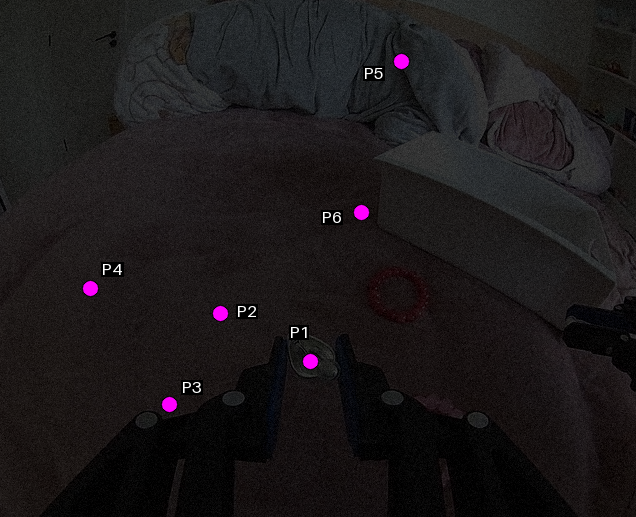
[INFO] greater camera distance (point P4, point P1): point P4
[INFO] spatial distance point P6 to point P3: 316 millimeters
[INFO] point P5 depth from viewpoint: 566 millimeters
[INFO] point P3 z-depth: 166 millimeters
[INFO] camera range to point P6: 377 millimeters
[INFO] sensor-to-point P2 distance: 236 millimeters
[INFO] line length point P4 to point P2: 152 millimeters
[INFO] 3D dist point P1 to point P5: 733 millimeters
